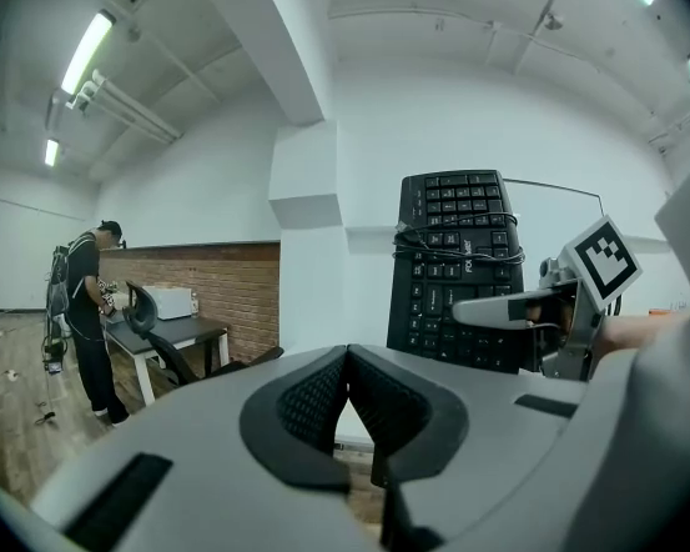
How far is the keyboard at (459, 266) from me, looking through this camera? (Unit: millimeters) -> 194 millimeters
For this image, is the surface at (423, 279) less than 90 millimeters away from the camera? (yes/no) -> no
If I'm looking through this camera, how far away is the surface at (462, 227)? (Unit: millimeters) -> 199 millimeters
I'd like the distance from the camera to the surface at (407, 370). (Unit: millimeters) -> 80 millimeters
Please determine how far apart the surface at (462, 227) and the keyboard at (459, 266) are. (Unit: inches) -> 1.9 inches
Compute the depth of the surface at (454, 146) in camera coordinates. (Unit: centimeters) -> 94.0 centimeters
